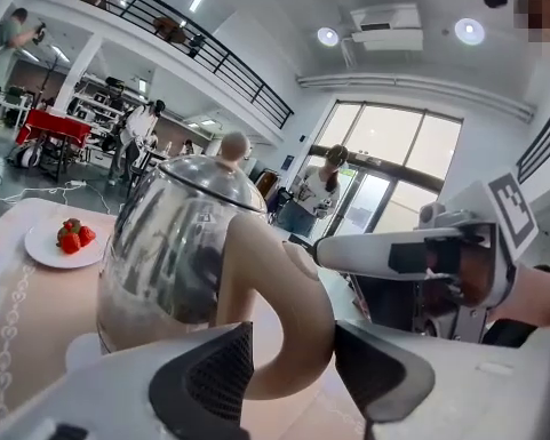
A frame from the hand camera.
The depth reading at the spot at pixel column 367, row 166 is 3.65 m.
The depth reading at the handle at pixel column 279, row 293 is 0.08 m.
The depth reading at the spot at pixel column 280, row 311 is 0.08 m.
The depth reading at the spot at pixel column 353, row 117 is 4.09 m.
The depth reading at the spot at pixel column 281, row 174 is 4.88 m.
